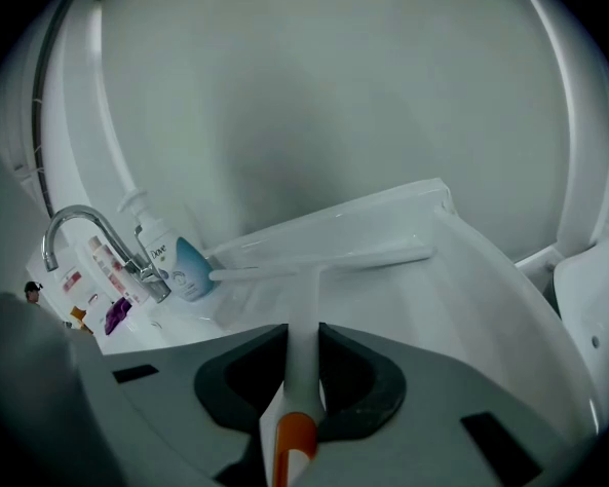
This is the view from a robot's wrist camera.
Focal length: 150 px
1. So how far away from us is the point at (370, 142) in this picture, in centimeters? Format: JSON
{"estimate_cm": 24.4}
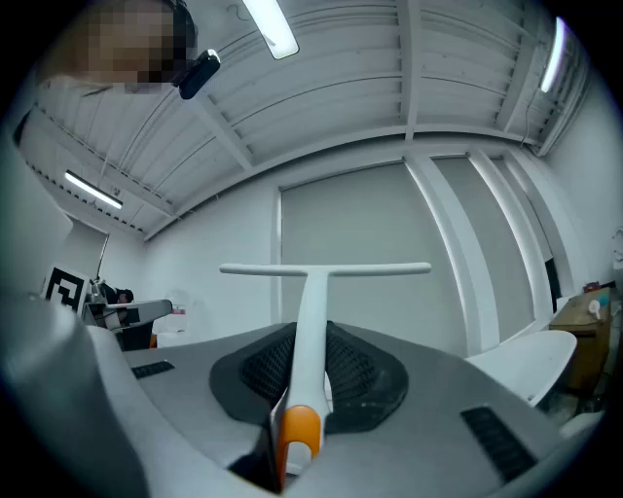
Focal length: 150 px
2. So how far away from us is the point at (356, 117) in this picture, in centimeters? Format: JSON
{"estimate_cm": 126.5}
